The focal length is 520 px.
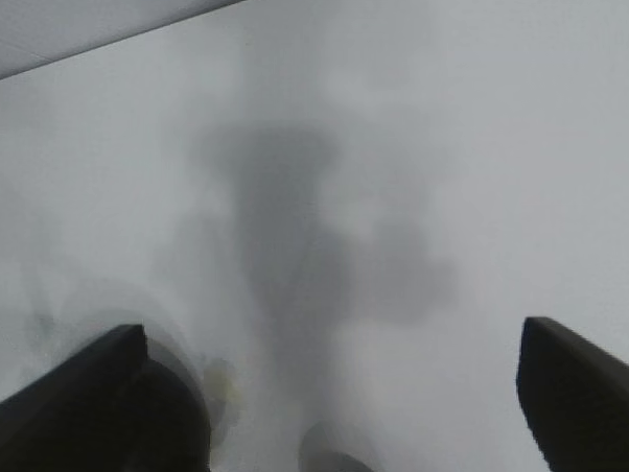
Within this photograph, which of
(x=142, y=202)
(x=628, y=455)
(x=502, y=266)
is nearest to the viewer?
(x=628, y=455)

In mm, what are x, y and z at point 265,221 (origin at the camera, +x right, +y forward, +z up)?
(-35, 378, 10)

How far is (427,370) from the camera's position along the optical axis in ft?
1.033

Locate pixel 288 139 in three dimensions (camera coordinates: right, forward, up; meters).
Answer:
(-0.019, 0.381, 0.071)

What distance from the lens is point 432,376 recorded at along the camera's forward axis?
0.313m

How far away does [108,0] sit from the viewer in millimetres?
402

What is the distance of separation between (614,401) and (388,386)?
24.6cm

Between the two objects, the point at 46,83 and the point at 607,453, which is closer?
the point at 607,453

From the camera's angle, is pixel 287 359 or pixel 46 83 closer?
pixel 287 359

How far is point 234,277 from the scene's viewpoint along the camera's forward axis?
14.98 inches

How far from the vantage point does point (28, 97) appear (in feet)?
1.588

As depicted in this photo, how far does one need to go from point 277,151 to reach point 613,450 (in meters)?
0.321

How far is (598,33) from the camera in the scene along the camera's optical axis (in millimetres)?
312

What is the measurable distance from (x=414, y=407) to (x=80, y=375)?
25.4cm

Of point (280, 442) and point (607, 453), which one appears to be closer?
point (607, 453)

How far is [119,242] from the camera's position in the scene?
422 millimetres

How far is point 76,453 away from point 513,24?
34.0 cm

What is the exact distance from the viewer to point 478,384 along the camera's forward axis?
0.993 feet

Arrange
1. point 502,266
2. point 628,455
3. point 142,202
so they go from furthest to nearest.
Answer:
point 142,202
point 502,266
point 628,455

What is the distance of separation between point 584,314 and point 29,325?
1.355 ft

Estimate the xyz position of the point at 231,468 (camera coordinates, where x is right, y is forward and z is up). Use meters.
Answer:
(-0.055, 0.354, -0.153)

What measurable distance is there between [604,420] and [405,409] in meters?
0.239

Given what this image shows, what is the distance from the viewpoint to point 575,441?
98 millimetres
